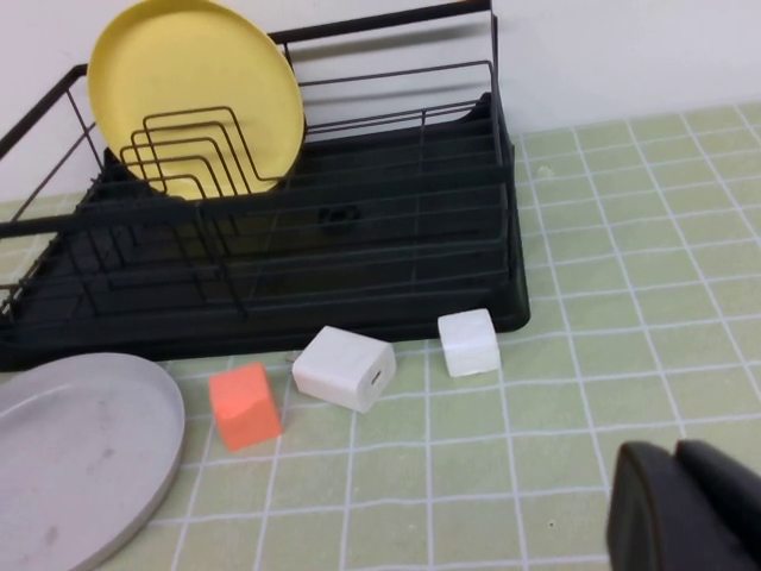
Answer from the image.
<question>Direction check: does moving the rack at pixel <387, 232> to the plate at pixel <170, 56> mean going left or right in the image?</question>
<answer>left</answer>
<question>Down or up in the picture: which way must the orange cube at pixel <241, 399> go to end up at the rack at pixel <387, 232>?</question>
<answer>up</answer>
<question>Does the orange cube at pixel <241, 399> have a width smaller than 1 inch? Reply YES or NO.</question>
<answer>NO</answer>
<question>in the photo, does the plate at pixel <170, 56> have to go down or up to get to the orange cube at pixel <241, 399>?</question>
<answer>down</answer>
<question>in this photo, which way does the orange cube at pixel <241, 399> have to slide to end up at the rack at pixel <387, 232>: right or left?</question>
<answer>right</answer>
